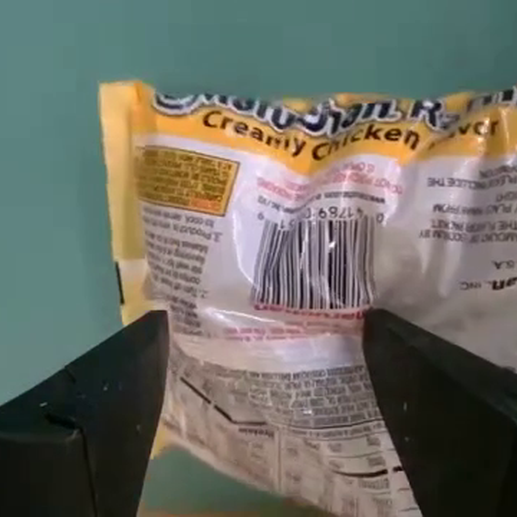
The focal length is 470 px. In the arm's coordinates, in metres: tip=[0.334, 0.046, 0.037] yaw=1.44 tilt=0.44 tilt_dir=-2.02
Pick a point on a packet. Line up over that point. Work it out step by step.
Packet: at (461, 210)
Going straight down, the gripper lands at: (282, 335)
Gap right in the picture ≈ 0.036 m
Gap up in the picture ≈ 0.030 m
Picture right, in the arm's axes = (cos(yaw), sin(yaw)) = (cos(1.44), sin(1.44)) = (0.130, 0.991)
Picture up, in the arm's axes = (-sin(yaw), cos(yaw)) = (-0.991, 0.130)
Move = gap right * picture right + gap up * picture up = 0.036 * (0.130, 0.991) + 0.030 * (-0.991, 0.130) = (-0.025, 0.040) m
Target = tip + move = (0.334, 0.046) + (-0.025, 0.040) = (0.309, 0.086) m
Length of the move = sqrt((-0.025)^2 + 0.040^2) = 0.047 m
Lined up before the move (within 0.02 m)? 0.047 >= 0.02, so no
